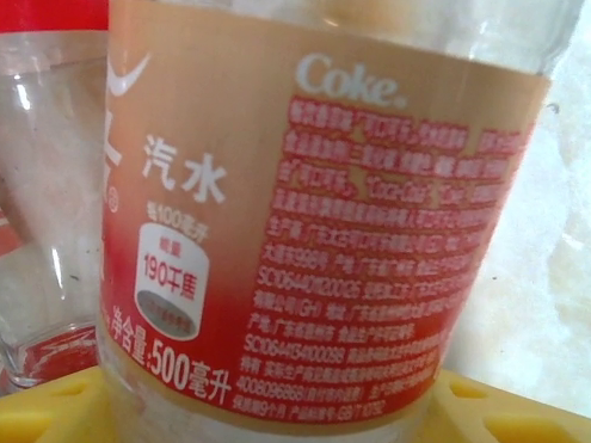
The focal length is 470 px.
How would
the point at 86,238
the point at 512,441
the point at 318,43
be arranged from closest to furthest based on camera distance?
1. the point at 318,43
2. the point at 512,441
3. the point at 86,238

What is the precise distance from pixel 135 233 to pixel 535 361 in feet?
0.310

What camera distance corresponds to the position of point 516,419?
0.241 ft

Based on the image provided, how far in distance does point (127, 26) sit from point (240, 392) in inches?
1.94

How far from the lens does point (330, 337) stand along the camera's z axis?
2.41 inches

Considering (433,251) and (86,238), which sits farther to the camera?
(86,238)

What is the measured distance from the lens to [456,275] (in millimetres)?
67

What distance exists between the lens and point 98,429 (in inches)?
2.94

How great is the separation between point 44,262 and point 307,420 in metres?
0.099

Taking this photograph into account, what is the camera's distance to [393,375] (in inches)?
2.69

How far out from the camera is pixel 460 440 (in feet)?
0.230

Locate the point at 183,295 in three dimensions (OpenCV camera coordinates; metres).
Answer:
(-0.015, 0.010, 0.060)

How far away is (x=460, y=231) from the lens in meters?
0.063

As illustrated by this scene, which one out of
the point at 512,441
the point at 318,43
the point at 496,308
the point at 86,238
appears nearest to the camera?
the point at 318,43

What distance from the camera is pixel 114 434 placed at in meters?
0.081

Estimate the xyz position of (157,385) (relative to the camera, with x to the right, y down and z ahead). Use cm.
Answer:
(-2.0, 2.4, 6.6)

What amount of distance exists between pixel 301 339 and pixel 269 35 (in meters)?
0.037

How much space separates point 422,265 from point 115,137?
0.044 metres

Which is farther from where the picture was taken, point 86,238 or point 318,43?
point 86,238

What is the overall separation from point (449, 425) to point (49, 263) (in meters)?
0.112

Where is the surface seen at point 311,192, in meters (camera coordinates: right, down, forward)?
(0.002, -0.003, 0.054)

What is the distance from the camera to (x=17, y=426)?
0.224ft

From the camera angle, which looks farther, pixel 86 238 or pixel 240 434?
pixel 86 238
